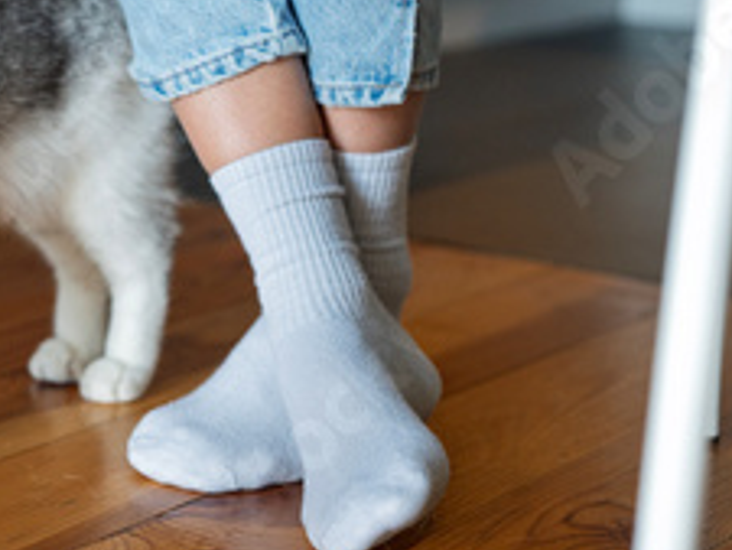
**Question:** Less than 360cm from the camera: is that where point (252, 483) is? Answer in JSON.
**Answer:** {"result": true}

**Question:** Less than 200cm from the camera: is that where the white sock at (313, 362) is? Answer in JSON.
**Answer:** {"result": true}

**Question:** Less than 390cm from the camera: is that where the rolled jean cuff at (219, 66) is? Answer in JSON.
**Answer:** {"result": true}

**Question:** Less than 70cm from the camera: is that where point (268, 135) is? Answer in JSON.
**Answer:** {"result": false}

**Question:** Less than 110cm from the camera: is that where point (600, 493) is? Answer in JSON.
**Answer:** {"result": false}

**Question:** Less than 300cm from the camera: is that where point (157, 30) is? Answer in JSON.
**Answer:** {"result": true}

